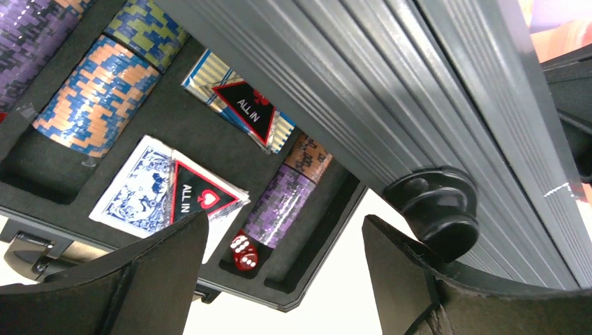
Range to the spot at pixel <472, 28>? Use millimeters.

about 80 mm

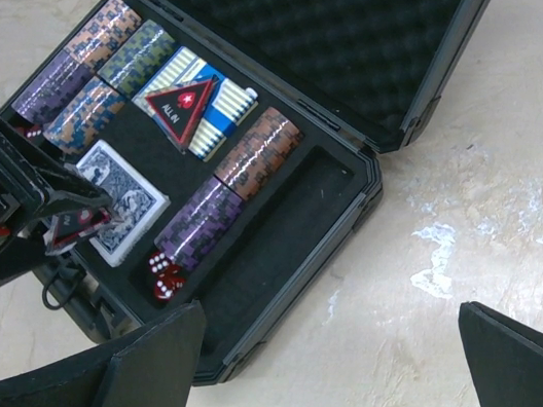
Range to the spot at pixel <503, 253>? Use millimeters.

about 324 mm

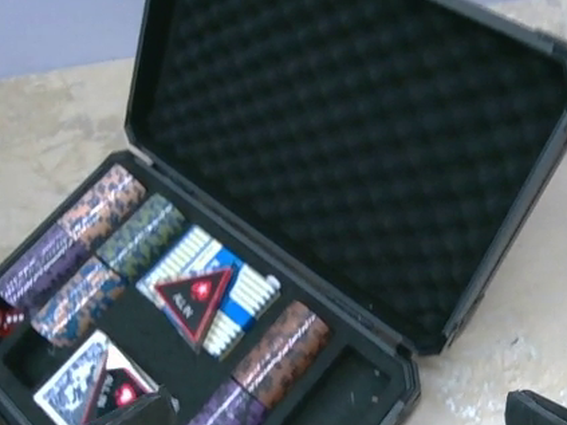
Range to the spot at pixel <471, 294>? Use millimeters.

about 348 mm

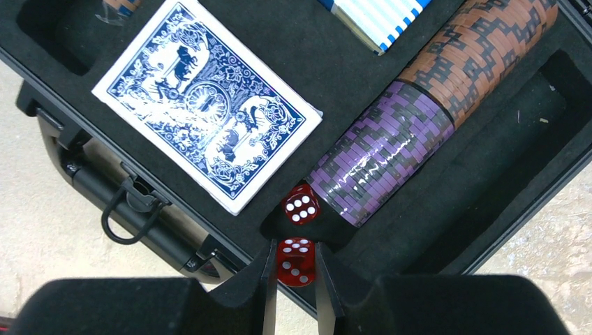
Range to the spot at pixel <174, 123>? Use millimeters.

about 146 mm

